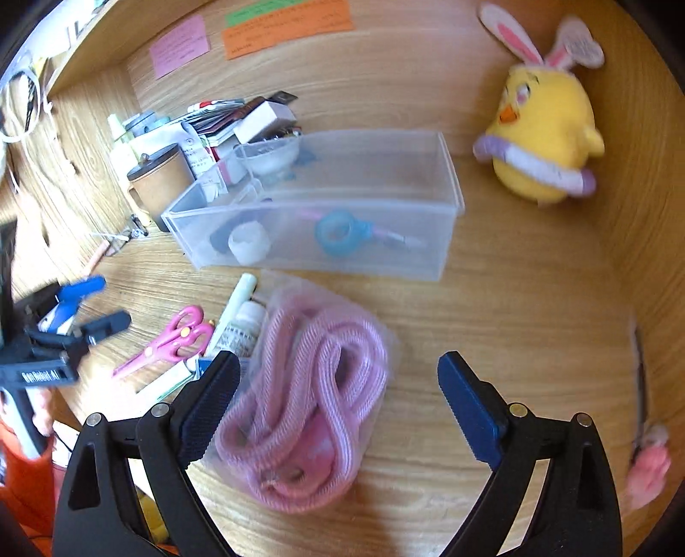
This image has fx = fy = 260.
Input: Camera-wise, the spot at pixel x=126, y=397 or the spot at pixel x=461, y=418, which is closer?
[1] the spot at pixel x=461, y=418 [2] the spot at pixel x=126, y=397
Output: [1] the spot at pixel x=461, y=418
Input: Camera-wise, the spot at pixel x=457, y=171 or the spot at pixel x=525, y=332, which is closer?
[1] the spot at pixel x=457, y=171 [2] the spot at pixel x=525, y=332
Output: [2] the spot at pixel x=525, y=332
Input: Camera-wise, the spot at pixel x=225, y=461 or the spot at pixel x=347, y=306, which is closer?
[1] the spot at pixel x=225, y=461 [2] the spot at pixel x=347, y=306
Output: [1] the spot at pixel x=225, y=461
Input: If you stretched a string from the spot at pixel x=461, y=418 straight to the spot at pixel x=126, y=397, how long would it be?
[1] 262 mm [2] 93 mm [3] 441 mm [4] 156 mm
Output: [1] 262 mm
